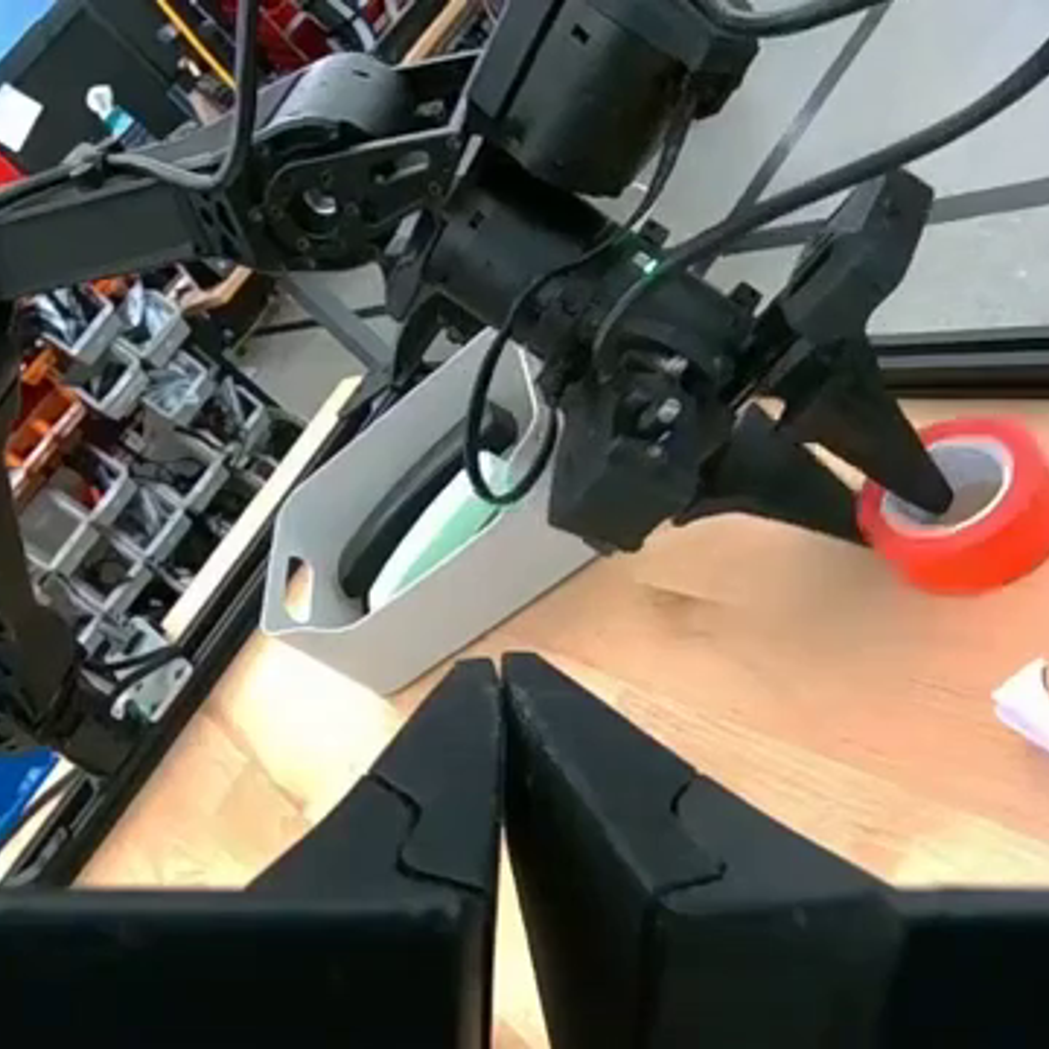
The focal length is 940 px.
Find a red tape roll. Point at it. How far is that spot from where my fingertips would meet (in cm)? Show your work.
Where the fingertips would meet: pixel (492, 693), depth ≈ 10.9 cm
Red tape roll: pixel (974, 549), depth ≈ 30.9 cm
Ahead = object depth − fingertip depth = 30.9 − 10.9 = 20.0 cm
Right of the fingertips ≈ 17.9 cm
Down from the fingertips ≈ -1.3 cm
Straight-line distance = √(ahead² + right² + down²) = √(20.0² + 17.9² + (-1.3)²) = 26.9 cm
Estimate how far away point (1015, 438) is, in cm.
32.1
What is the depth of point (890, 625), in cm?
33.7
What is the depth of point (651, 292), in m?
0.324
